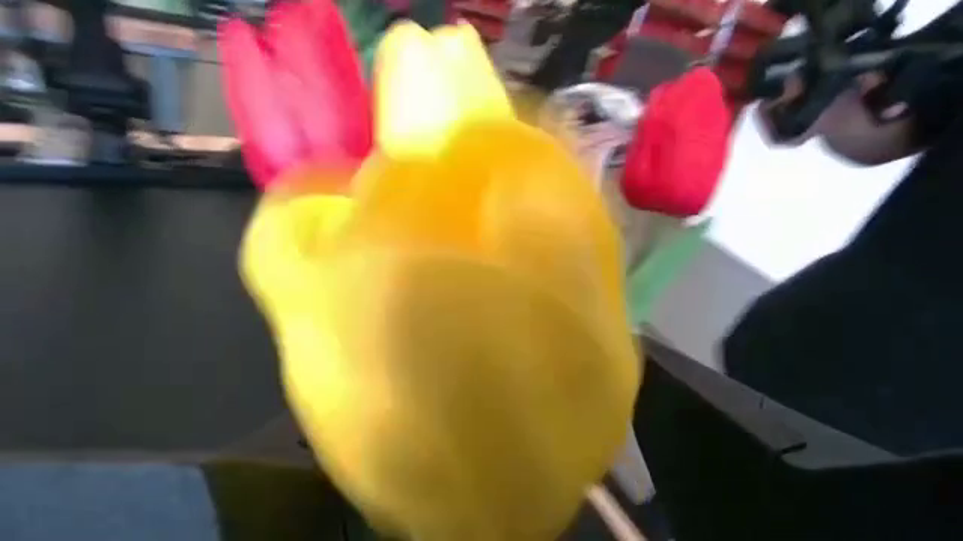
Suppose the red tulip at (295, 87) were placed in the yellow tulip at (432, 280)'s spot. Would it appear larger in the camera image than it does now?
Yes.
In top-left-origin pixel coordinates, would checking whether the y of the red tulip at (295, 87) exceeds the y of the yellow tulip at (432, 280) return true?
No.
Would a person facing the camera need to reach to their right to get the red tulip at (295, 87)?
Yes.
If you pull the red tulip at (295, 87) toward the centre of the photo, on which side of it are you, left or right?
Right.
